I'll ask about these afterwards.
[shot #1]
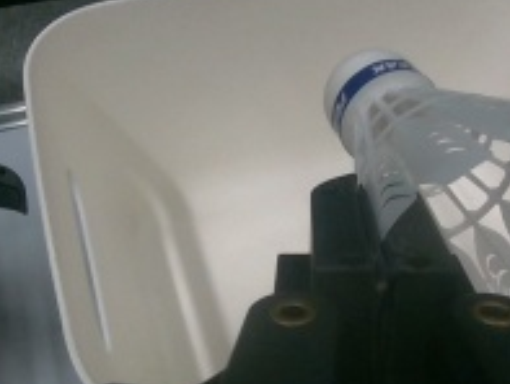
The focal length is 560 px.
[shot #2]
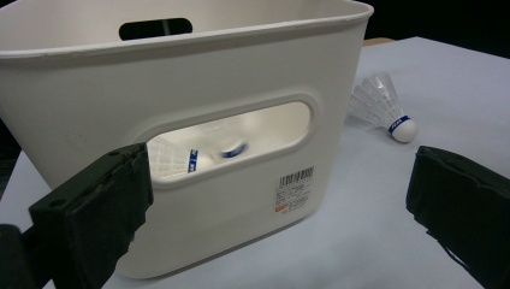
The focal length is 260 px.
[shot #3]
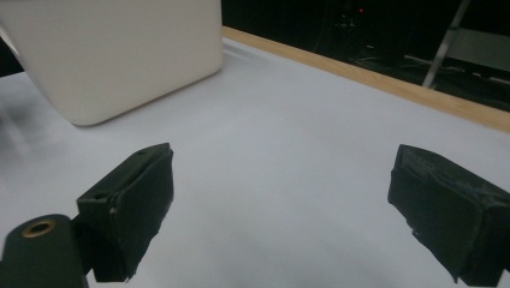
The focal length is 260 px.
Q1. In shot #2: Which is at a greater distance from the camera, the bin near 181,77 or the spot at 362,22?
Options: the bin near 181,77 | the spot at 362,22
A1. the spot at 362,22

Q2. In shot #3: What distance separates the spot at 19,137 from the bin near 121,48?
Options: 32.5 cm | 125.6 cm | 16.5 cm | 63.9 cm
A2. 16.5 cm

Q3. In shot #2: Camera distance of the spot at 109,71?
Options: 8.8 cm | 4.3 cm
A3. 8.8 cm

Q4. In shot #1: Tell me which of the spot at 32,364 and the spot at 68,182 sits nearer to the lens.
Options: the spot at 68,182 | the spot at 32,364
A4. the spot at 68,182

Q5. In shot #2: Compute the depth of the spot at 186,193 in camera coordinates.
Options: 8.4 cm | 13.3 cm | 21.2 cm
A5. 13.3 cm

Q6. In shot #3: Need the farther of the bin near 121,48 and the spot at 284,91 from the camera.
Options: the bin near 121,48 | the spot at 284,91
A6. the spot at 284,91

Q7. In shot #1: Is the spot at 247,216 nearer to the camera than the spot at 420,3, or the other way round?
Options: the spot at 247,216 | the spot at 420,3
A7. the spot at 420,3

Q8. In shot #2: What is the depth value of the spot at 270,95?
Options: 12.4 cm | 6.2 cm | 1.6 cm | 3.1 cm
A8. 12.4 cm

